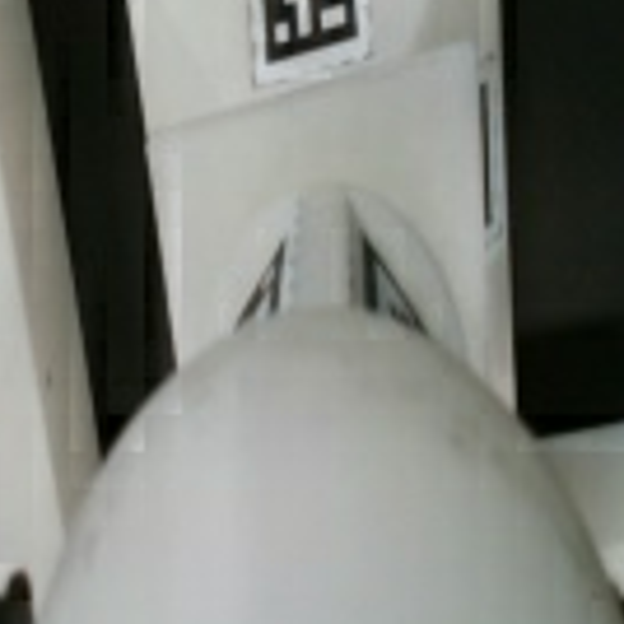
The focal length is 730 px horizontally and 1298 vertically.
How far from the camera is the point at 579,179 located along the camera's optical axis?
18.9cm

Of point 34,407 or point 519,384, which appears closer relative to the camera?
point 34,407

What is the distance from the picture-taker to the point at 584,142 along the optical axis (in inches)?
7.34

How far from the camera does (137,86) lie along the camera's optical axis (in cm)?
18.3

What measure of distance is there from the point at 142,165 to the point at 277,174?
0.07 metres

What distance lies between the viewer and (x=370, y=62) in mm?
174

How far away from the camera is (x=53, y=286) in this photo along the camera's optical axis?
0.584 feet

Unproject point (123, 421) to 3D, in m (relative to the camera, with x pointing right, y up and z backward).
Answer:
(-0.053, -0.017, -0.206)

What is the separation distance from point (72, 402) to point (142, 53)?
0.05 meters

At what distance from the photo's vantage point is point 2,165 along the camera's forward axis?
159 millimetres

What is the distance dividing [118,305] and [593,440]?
126 millimetres

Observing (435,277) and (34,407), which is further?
(34,407)

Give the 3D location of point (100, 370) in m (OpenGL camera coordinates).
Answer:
(-0.059, -0.009, -0.202)

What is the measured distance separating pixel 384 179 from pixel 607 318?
0.313 ft

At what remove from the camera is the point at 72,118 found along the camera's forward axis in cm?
18.5

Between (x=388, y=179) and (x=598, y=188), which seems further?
(x=598, y=188)

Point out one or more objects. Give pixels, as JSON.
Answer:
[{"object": "bulb", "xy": [318, 514]}]

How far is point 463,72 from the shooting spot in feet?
0.41
